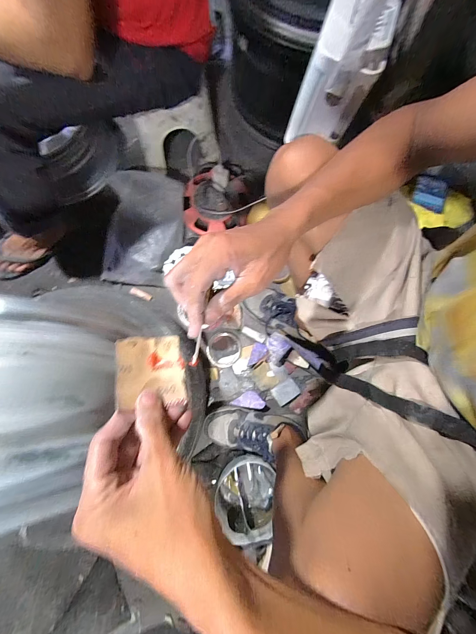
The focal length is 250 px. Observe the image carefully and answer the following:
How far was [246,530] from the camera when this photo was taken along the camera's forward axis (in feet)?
1.849

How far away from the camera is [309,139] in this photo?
355 millimetres

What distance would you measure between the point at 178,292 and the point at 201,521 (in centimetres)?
18.4

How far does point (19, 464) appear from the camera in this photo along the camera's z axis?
0.790 ft

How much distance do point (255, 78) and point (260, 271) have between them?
2.277ft

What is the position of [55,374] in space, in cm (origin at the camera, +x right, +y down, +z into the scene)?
(-21.2, 6.7, 29.3)

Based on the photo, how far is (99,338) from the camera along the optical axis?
340 millimetres

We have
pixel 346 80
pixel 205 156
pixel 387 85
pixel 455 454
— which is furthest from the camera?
pixel 205 156

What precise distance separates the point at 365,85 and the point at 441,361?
401mm

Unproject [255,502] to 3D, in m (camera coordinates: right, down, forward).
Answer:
(0.042, 0.449, 0.611)

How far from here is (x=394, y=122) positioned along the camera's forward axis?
295 millimetres

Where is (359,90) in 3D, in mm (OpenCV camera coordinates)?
(182, -338, 377)

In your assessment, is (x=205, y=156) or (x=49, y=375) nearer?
(x=49, y=375)

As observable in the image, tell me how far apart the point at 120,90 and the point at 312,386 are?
0.759 m

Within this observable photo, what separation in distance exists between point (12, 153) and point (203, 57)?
0.426 m

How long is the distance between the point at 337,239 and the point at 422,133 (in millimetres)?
146

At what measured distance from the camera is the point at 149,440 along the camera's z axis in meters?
0.183

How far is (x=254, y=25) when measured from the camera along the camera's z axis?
1.802 feet

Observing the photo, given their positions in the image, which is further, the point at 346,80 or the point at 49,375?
the point at 346,80

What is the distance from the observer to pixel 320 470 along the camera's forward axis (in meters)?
0.386

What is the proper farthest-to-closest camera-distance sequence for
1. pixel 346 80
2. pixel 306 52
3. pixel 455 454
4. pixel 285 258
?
pixel 306 52 > pixel 346 80 > pixel 455 454 > pixel 285 258

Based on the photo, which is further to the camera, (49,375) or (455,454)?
(455,454)

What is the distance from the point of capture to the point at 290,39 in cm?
52.1
